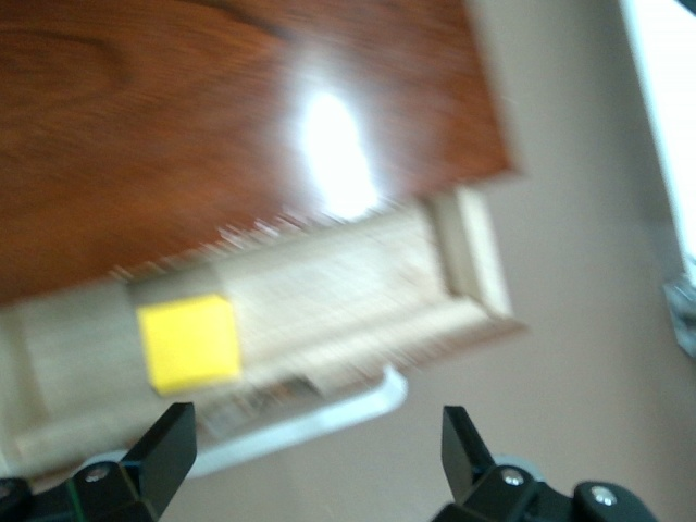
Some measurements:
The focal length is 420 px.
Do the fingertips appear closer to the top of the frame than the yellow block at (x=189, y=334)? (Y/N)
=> N
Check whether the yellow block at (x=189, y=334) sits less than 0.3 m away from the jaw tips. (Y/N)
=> Y
